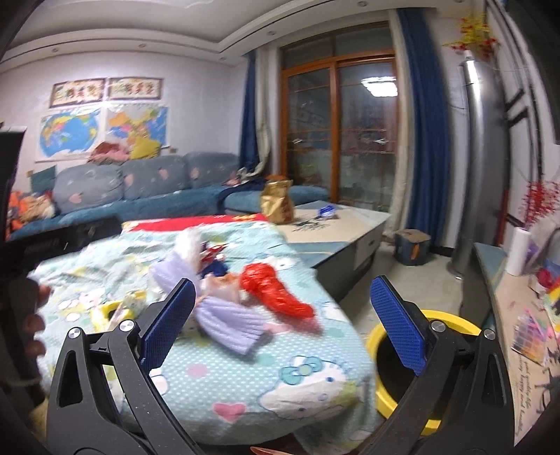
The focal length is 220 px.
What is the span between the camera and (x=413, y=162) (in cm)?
166.0

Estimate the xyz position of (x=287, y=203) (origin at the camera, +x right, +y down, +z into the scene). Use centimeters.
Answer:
(4.7, -11.1, 125.6)

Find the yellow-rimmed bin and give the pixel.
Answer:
(455, 320)

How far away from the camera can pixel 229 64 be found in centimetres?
303.5

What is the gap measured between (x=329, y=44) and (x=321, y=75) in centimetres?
51.7

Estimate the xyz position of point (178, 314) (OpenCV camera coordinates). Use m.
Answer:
(-0.047, 0.042, 0.086)

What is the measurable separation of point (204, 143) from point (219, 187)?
109.9 centimetres

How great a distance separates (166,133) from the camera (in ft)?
8.82

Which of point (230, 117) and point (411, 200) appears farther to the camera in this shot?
point (230, 117)

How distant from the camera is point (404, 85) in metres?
1.48

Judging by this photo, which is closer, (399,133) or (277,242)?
(277,242)

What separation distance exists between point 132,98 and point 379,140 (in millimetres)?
3332

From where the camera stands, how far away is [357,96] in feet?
7.12

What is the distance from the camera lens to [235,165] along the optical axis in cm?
325.6

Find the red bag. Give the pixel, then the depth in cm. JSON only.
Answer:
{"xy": [277, 294], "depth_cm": 28.7}

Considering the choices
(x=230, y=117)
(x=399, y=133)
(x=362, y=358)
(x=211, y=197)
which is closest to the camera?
(x=362, y=358)

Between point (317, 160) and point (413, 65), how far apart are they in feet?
5.64

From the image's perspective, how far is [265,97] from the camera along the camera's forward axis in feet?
9.01

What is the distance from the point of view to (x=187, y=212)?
210.4 cm
